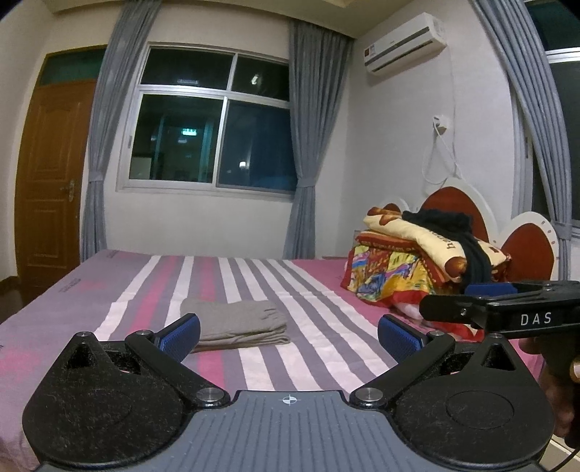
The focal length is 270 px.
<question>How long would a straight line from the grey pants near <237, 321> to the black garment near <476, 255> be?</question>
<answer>about 86 cm</answer>
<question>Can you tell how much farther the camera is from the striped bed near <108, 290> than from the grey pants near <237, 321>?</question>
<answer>about 12 cm</answer>
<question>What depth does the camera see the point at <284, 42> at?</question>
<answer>about 215 cm</answer>
